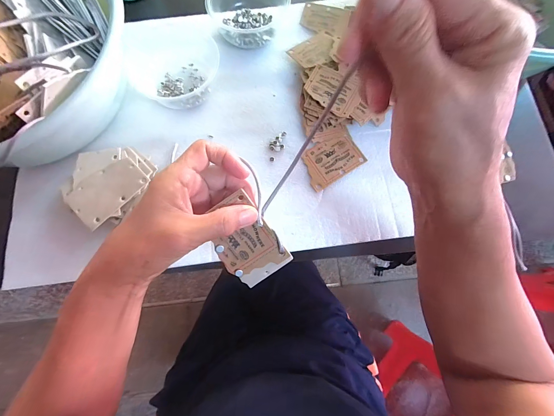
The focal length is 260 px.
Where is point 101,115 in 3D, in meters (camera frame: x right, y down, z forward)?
(-0.212, -0.111, 0.310)

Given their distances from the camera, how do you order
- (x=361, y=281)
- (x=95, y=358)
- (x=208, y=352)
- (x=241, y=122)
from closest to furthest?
(x=95, y=358) < (x=241, y=122) < (x=208, y=352) < (x=361, y=281)

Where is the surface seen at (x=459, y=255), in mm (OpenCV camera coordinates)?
(125, 33, 177)

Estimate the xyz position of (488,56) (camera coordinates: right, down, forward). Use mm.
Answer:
(94, -67, 114)

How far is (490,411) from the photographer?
7.96 inches

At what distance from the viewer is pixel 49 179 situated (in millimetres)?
332

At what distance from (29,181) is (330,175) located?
385mm

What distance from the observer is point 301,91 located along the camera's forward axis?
0.354m

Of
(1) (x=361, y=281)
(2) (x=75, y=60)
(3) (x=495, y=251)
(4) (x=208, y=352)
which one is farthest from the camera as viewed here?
(1) (x=361, y=281)

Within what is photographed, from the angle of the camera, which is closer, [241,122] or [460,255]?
[460,255]

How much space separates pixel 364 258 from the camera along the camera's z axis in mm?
1057

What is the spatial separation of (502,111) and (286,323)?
39.7cm

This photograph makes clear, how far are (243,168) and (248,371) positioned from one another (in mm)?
282

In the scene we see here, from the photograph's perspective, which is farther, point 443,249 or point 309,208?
point 309,208

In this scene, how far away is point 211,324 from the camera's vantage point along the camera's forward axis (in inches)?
18.08

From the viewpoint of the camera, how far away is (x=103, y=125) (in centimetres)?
33.0

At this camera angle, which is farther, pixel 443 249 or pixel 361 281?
pixel 361 281

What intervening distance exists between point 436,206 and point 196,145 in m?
0.181

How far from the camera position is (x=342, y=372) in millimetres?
360

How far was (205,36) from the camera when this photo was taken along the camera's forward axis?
0.372 meters

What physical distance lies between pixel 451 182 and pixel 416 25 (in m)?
0.081

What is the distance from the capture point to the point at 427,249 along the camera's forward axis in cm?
20.5

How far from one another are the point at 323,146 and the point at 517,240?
0.261m
